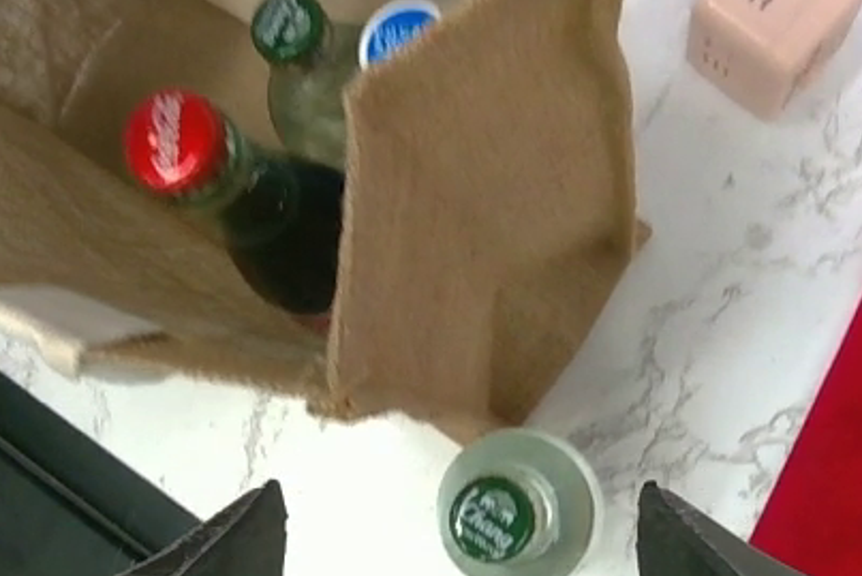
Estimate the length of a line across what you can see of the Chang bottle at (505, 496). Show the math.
Real size ~ 5.7 cm
Edge pixels: (462, 453), (573, 565)
Apparent size = sqrt((573 - 462)**2 + (565 - 453)**2) = 158 px
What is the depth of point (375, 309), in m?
0.20
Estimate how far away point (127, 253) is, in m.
0.39
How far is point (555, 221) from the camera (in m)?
0.34
